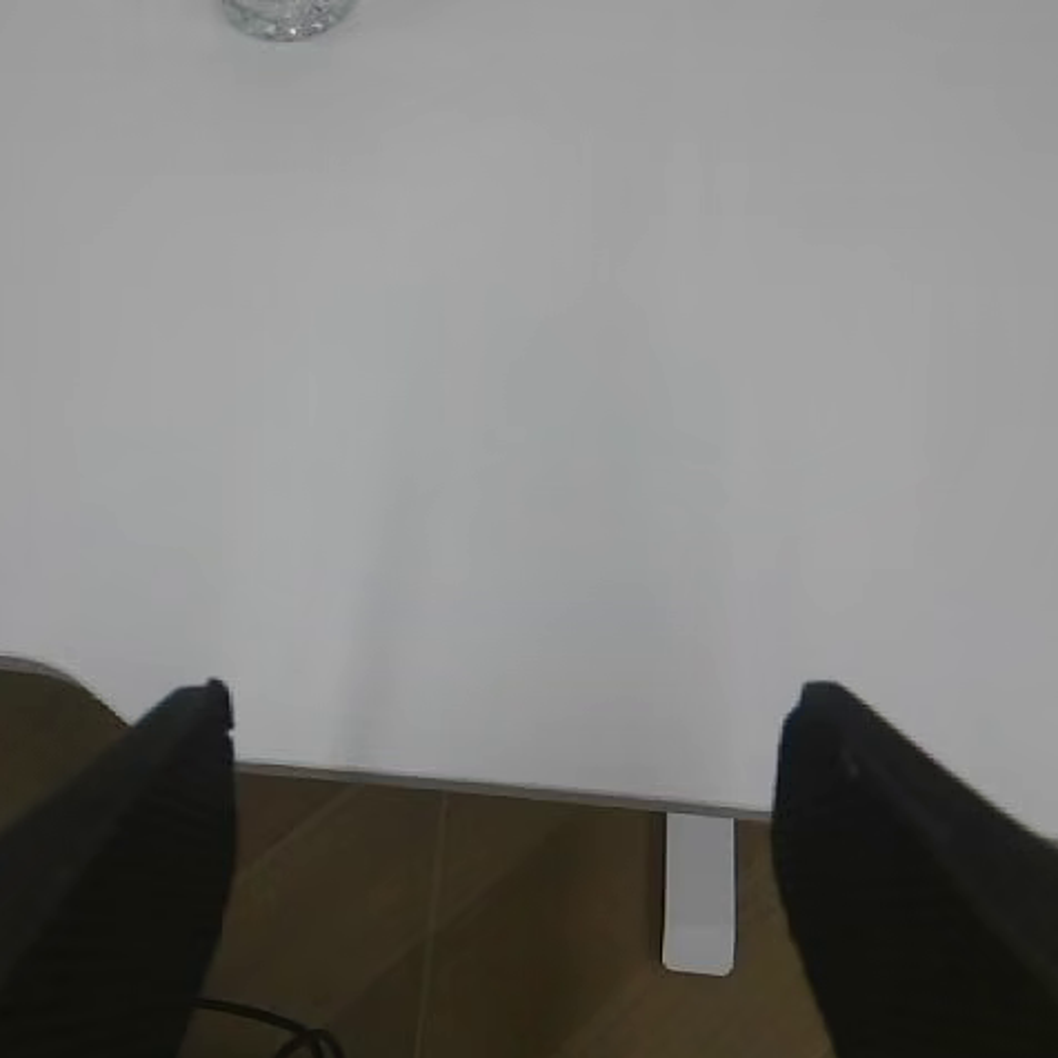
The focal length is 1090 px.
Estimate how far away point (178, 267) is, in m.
0.395
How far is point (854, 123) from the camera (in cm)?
43.8
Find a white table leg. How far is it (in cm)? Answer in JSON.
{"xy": [699, 894], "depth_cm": 103.9}
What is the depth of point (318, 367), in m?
0.379
